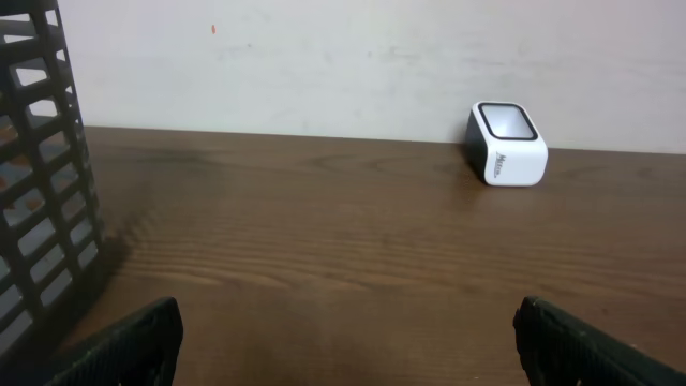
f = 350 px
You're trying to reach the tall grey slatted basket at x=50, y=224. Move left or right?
left
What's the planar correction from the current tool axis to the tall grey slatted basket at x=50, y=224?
22 cm left / 6 cm down
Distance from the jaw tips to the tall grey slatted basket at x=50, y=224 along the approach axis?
about 15 cm
